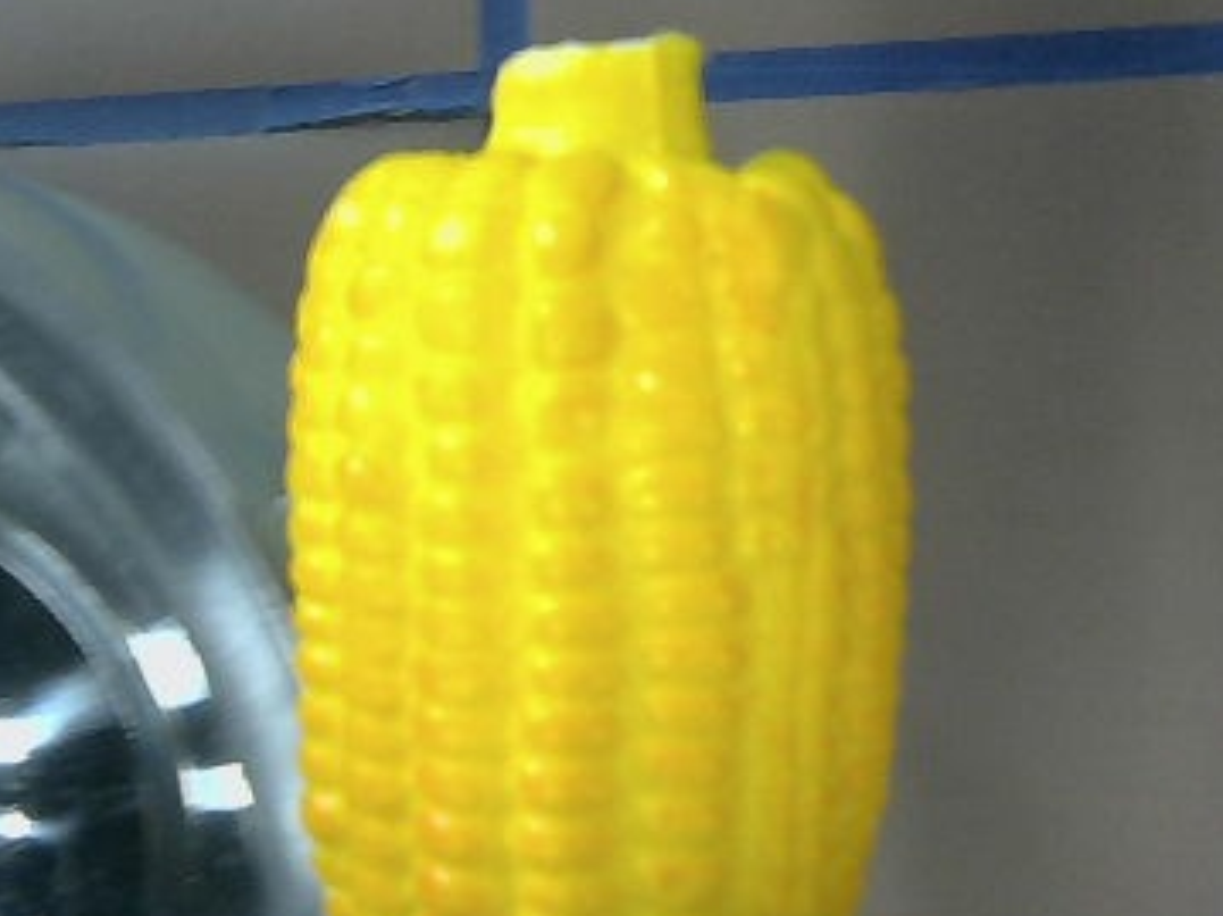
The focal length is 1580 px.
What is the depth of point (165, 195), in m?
0.325
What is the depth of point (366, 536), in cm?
12.0
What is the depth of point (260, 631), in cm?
18.9
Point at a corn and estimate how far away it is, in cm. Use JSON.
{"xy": [597, 379], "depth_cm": 11.2}
